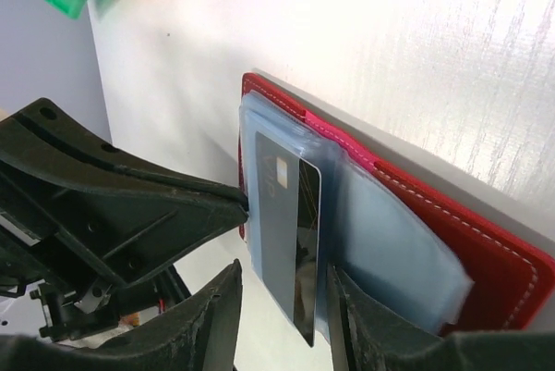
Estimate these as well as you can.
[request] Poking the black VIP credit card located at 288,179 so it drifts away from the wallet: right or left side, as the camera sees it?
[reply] Right.
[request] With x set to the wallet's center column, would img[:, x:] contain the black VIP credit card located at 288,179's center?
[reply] No.
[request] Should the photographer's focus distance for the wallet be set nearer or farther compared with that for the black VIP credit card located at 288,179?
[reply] Nearer.
